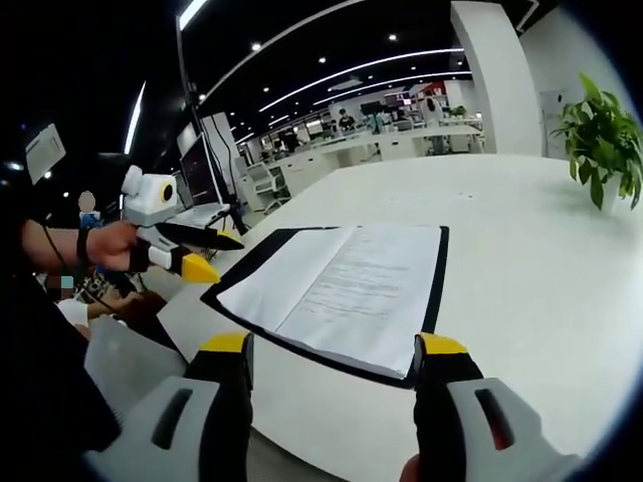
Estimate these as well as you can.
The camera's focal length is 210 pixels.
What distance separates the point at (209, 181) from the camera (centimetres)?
Roughly 55.9 centimetres.

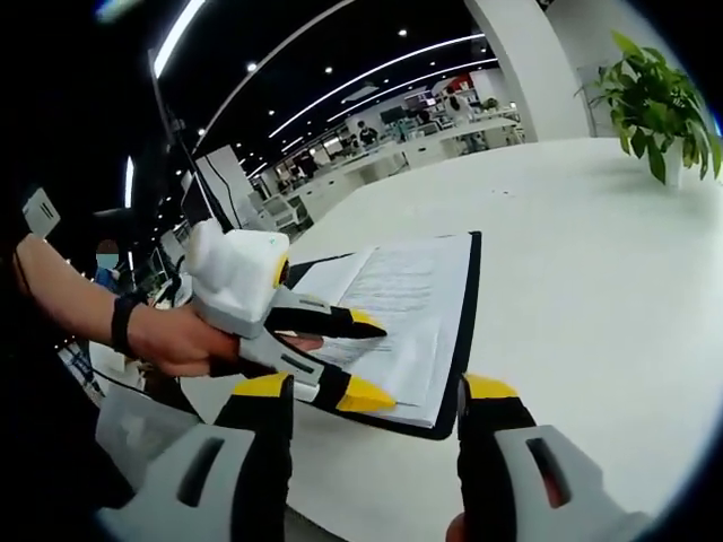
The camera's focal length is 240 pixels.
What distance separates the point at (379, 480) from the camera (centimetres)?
Roughly 13.7 centimetres.

